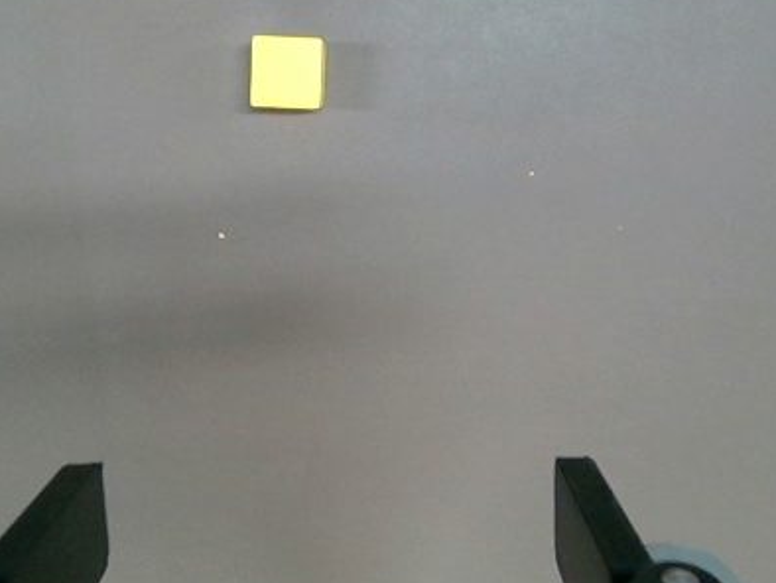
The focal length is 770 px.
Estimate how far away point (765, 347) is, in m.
0.609
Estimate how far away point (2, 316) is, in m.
0.613
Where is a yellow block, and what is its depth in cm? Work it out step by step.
Position in the image: (286, 64)
Endpoints: (288, 36), (288, 109)
Size in pixels = 109 - 36 = 73 px
Real size ≈ 5.0 cm
Distance from the camera = focal length × real size / size in pixels = 770 × 5.0 / 73 = 52.7 cm
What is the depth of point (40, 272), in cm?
60.7
